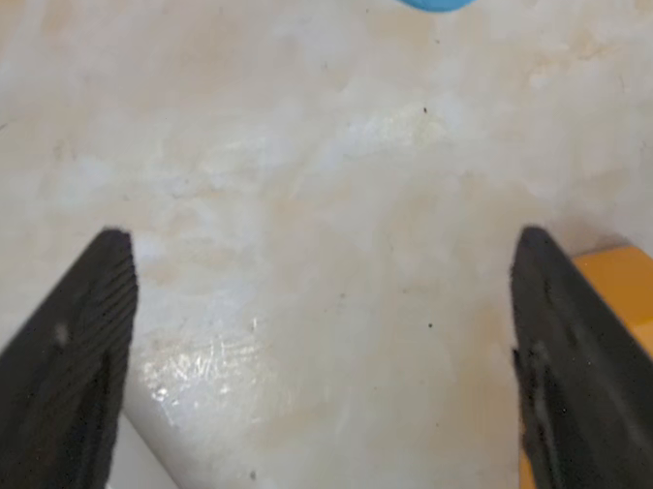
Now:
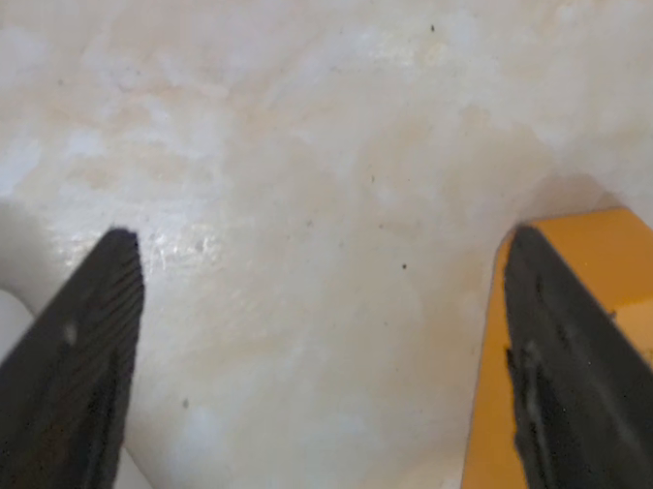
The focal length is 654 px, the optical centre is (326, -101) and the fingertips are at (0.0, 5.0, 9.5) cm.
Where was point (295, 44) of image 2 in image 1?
[311, 139]
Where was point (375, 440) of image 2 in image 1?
out of view
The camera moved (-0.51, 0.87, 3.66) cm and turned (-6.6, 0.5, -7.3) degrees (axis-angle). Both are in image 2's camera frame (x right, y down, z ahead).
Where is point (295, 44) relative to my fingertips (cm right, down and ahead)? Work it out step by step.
In image 1: (311, 139)
Lens distortion: small, but non-square pixels can throw off triangulation
Depth ≈ 14.7 cm
Right of the camera ≈ -0.7 cm
Down from the camera ≈ 3.0 cm
Offset = (right, down, depth) - fingertips = (-0.7, 3.0, 14.7) - (0.0, 5.0, 9.5) = (-0.7, -2.0, 5.2) cm
Between the fingers? no
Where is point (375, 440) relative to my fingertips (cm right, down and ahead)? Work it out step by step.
In image 1: out of view, so can't triangulate
Depth ≈ 17.5 cm
Right of the camera ≈ 1.3 cm
Down from the camera ≈ 13.6 cm
Offset = (right, down, depth) - fingertips = (1.3, 13.6, 17.5) - (0.0, 5.0, 9.5) = (1.3, 8.6, 8.0) cm
Between the fingers? no
